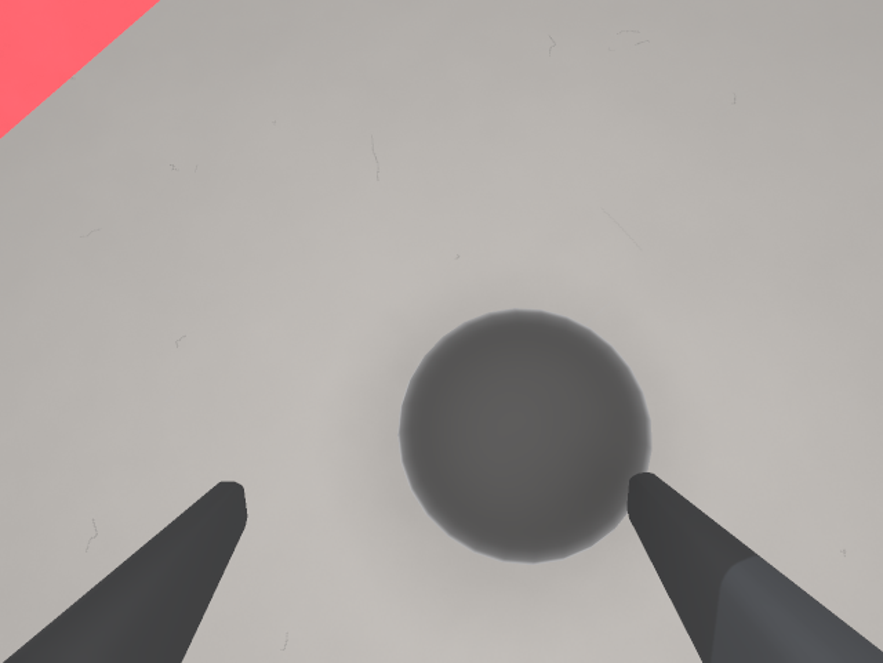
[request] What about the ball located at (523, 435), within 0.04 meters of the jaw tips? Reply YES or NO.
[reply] YES
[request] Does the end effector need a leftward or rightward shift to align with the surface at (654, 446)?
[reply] right
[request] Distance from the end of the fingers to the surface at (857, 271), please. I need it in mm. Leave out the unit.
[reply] 173
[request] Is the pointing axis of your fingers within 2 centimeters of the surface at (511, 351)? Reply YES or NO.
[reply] NO
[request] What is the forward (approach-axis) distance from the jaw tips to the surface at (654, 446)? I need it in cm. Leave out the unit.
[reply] 6.0
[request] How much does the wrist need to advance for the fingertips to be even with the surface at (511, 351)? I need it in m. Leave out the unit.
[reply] 0.019
